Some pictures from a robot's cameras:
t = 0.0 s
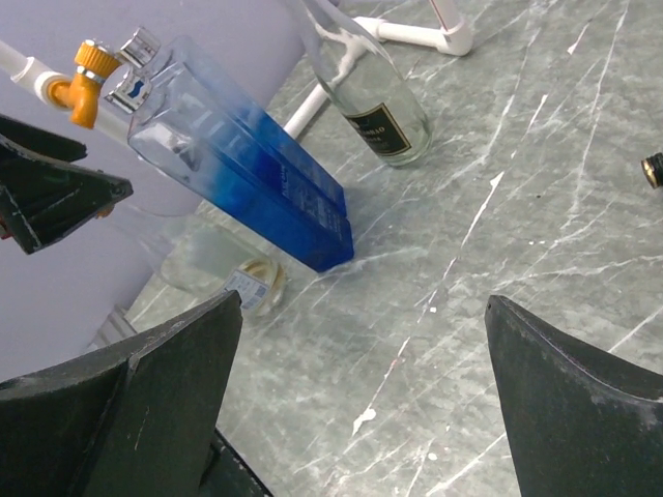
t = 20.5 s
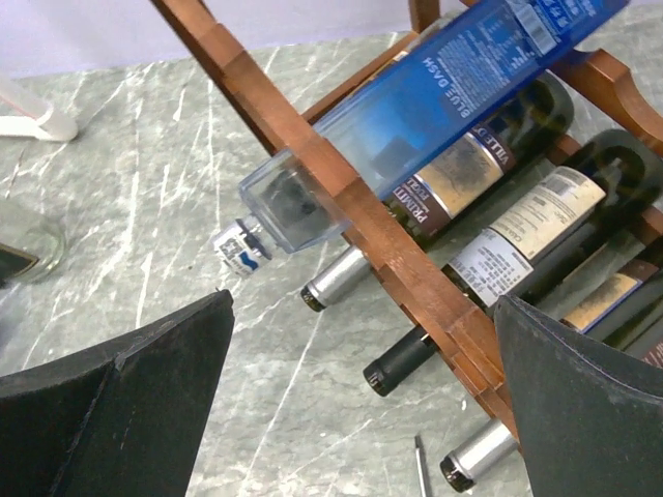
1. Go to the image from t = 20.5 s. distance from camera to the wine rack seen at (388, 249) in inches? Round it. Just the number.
8
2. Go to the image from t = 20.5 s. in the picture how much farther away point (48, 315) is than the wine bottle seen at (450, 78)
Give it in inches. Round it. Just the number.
11
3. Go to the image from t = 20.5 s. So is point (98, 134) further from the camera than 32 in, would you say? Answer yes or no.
no
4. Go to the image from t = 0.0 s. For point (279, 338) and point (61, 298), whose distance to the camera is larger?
point (61, 298)
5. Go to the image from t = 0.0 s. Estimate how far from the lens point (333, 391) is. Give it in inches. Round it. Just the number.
20
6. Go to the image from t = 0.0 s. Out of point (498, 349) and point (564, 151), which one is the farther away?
point (564, 151)
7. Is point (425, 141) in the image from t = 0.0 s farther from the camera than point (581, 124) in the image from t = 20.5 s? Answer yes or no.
yes
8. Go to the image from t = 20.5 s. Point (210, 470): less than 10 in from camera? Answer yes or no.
no
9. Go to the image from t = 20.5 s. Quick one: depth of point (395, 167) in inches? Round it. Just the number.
11
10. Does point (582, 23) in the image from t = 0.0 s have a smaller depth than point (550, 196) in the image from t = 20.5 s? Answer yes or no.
no
